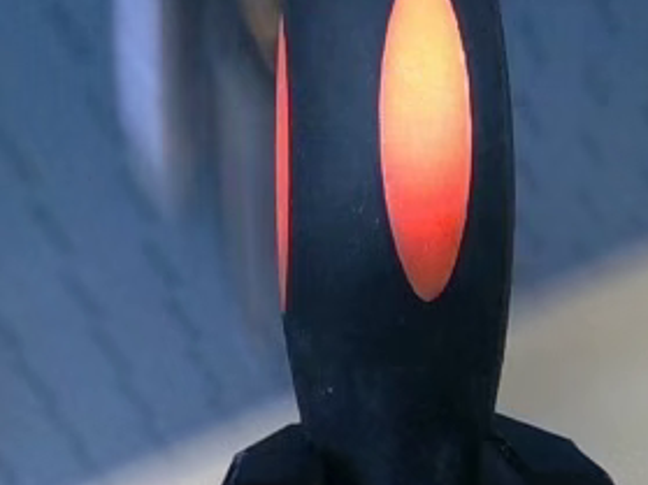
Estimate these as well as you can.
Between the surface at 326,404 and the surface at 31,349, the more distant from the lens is the surface at 31,349.
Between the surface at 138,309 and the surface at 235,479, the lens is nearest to the surface at 235,479.
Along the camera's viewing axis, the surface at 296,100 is 9.3 cm out.
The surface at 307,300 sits 9.0 cm from the camera.
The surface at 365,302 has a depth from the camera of 8.7 cm.
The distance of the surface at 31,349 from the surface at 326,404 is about 21.0 cm.
